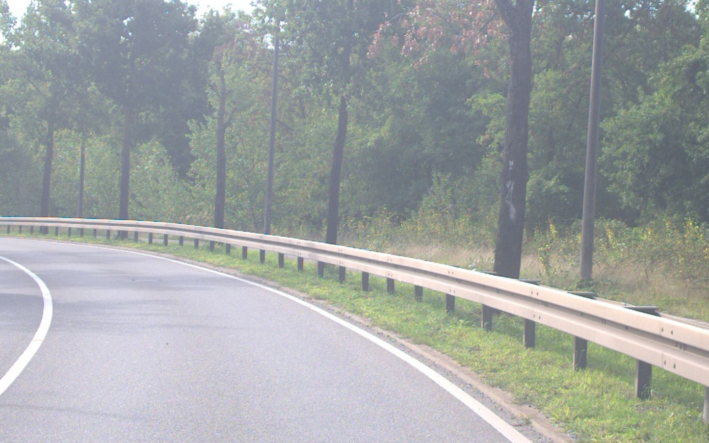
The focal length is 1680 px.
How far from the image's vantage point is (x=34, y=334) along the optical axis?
788 inches

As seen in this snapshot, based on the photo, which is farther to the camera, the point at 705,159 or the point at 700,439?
the point at 705,159

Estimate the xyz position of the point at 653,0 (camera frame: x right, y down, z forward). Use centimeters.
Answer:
(959, -705, 5372)

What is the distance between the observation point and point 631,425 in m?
10.6

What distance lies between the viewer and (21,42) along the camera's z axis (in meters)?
65.0

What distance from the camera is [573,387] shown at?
1282 cm

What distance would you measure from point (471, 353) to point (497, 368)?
1.64m

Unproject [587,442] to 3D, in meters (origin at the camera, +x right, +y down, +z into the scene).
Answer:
(1.41, 1.33, 10.17)

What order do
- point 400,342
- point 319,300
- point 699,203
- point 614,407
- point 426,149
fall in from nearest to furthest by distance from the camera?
point 614,407, point 400,342, point 319,300, point 699,203, point 426,149

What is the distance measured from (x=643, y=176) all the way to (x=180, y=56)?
57.9ft

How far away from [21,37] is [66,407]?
5407cm

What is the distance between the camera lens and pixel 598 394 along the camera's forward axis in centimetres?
1229

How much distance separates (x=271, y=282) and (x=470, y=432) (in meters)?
19.6

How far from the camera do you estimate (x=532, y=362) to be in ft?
48.3

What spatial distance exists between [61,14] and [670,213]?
2107cm

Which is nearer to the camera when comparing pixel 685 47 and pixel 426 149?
pixel 685 47

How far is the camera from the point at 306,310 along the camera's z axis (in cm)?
2367

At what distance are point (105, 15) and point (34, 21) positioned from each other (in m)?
15.0

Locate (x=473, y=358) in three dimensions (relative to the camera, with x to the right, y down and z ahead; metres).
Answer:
(1.08, 1.24, 15.29)

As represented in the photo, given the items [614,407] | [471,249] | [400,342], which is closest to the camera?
[614,407]

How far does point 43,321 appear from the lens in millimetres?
22171

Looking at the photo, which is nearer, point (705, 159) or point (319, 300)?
point (319, 300)

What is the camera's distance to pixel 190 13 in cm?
5314
